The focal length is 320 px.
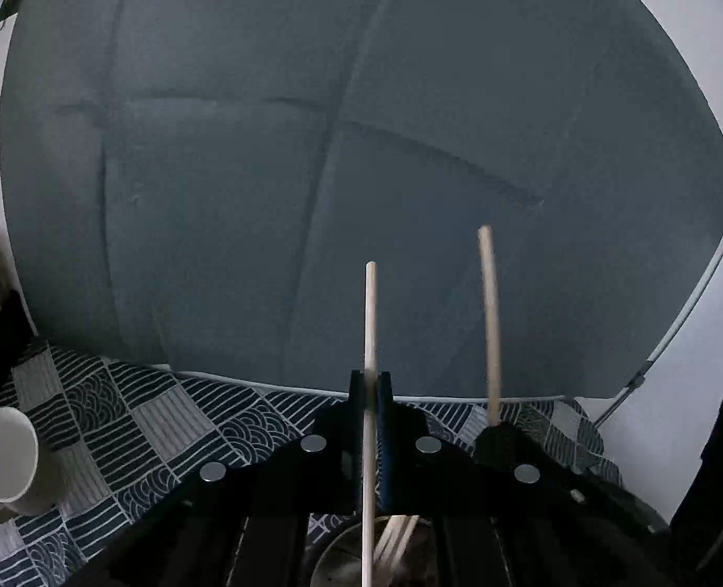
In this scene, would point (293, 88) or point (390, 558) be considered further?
point (293, 88)

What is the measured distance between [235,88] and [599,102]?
0.330 metres

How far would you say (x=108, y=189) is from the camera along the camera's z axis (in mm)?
210

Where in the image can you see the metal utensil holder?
[384, 578]

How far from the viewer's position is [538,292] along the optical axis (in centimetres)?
33.9

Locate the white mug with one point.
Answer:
(6, 455)

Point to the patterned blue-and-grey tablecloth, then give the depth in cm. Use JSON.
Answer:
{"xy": [149, 432], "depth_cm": 27.2}

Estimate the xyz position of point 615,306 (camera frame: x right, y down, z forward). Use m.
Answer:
(0.397, 0.018, 0.385)

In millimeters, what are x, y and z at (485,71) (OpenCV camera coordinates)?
(97, -178, 197)

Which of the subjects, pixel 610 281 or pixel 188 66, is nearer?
pixel 188 66

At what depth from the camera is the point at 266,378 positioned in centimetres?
37.5

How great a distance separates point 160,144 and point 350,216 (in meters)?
0.172

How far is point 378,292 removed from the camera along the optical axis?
31.1 centimetres

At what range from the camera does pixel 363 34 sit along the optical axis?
175 millimetres

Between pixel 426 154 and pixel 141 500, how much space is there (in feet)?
1.352

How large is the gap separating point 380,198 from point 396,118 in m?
0.067

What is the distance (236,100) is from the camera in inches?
7.55

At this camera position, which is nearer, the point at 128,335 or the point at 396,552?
the point at 396,552

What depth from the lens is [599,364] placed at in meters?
0.479

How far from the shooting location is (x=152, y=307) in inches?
11.39
